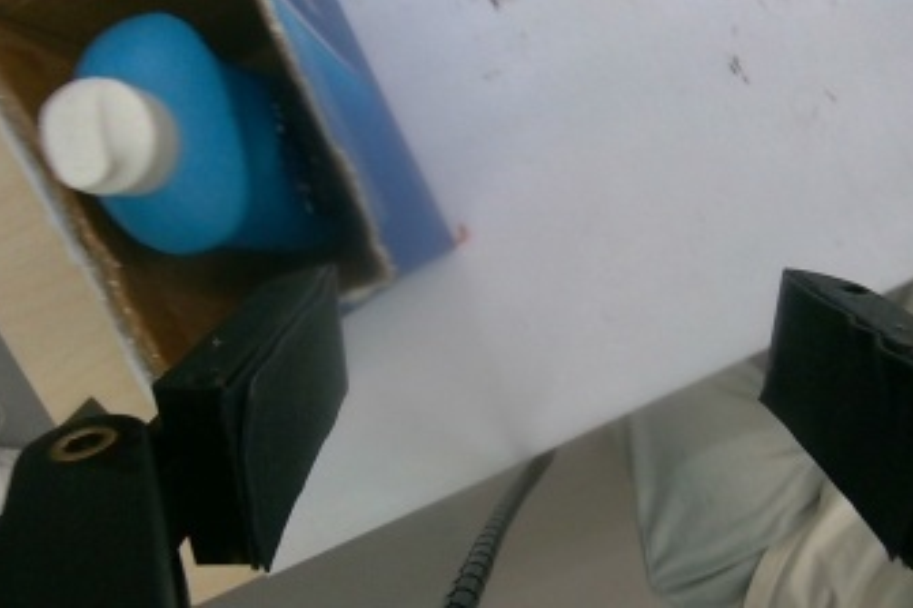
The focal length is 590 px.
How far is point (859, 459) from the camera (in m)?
0.078
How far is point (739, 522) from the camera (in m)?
0.496
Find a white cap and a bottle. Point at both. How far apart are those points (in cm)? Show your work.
White cap: at (107, 126), depth ≈ 15.9 cm
Bottle: at (164, 140), depth ≈ 17.1 cm
Difference in the image plane ≈ 0.9 cm
Depth difference = 17.1 − 15.9 = 1.2 cm
Total distance = √(difference in the image plane² + depth difference²) = √(0.9² + 1.2²) = 1.5 cm
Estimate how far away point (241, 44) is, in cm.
31.0
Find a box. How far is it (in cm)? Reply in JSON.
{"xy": [31, 4], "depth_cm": 21.3}
